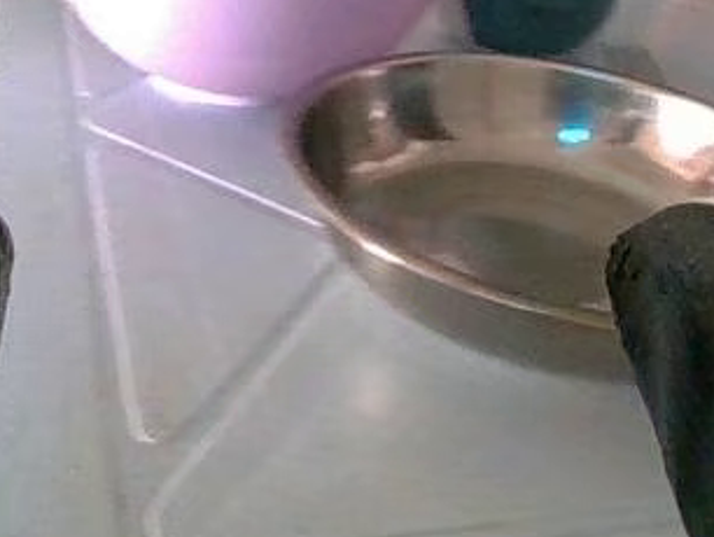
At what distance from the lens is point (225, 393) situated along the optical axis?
19.1 centimetres

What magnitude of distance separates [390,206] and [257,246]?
0.040 metres

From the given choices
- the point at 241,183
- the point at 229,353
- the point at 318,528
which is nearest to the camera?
the point at 318,528

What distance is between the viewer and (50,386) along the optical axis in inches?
7.28

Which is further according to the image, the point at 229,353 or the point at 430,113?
the point at 430,113

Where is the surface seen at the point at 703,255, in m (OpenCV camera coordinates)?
(0.031, -0.001, 0.089)

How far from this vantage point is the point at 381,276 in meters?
0.213

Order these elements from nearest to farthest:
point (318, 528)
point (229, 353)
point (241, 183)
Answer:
point (318, 528) → point (229, 353) → point (241, 183)

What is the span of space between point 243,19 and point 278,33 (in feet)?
0.038

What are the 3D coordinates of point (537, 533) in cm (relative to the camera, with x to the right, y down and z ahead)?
(3.0, 4.5, 17.1)

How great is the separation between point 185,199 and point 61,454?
3.92 inches

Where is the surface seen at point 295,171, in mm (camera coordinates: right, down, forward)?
(-15, -23, 222)

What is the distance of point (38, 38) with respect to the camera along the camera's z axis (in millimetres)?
349

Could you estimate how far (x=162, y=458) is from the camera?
173mm

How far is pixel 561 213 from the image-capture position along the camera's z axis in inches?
10.62

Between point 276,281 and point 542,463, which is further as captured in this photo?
point 276,281

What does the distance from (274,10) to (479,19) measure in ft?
0.420

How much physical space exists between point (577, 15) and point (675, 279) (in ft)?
0.964

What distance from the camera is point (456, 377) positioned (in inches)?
8.08

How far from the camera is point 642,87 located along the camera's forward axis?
0.949 feet

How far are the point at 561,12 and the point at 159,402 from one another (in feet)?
0.791

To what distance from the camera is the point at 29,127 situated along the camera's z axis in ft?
0.928

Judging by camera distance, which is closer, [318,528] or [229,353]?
[318,528]
